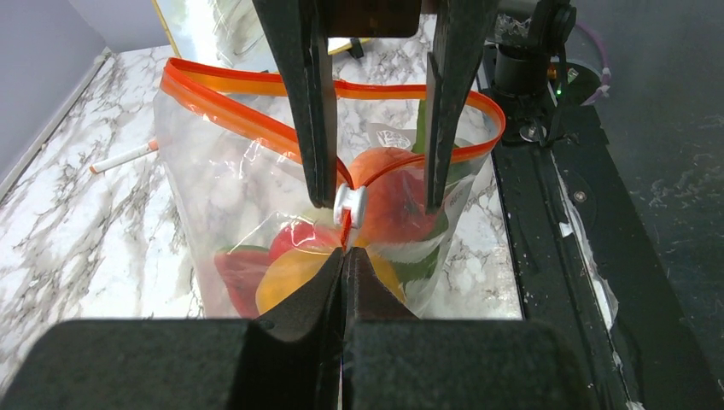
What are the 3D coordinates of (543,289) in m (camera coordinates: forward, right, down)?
(0.339, 0.164, 0.074)

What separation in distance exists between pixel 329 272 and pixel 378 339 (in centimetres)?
8.1

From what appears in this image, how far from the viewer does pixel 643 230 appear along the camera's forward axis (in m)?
0.350

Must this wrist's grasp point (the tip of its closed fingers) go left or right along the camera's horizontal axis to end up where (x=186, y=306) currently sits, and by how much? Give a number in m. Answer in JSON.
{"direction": "left", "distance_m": 0.184}

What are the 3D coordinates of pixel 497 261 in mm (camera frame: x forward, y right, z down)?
(362, 129, 51)

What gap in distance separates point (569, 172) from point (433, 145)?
13.54 inches

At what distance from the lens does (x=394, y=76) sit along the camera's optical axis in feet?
1.821

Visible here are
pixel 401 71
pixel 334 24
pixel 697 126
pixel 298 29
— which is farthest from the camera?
pixel 401 71

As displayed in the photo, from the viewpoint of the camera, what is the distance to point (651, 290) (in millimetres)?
318

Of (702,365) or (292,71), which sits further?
(702,365)

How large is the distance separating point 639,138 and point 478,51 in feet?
1.346

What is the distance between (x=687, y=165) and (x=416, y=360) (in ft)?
1.596

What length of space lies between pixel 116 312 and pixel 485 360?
47.9 centimetres

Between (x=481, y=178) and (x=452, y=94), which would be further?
(x=481, y=178)

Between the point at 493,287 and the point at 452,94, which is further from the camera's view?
the point at 493,287

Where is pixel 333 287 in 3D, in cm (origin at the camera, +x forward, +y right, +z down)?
(10.1, -0.9, 2.1)

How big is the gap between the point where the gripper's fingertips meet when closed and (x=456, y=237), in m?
0.258

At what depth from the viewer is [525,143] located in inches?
17.09

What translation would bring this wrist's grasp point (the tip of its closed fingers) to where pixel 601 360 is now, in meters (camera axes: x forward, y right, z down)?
(0.149, 0.200, 0.104)

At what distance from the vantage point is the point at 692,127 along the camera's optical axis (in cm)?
40.7

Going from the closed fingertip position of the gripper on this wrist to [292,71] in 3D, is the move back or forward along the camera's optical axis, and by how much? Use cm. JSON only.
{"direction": "back", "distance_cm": 3.4}

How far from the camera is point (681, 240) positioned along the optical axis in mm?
339

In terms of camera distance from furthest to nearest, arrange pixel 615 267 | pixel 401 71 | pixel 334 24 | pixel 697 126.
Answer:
pixel 401 71 → pixel 697 126 → pixel 615 267 → pixel 334 24

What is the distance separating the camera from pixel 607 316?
12.36 inches

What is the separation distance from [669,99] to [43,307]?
30.55 inches

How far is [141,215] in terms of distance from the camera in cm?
48.1

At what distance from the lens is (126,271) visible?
1.420 ft
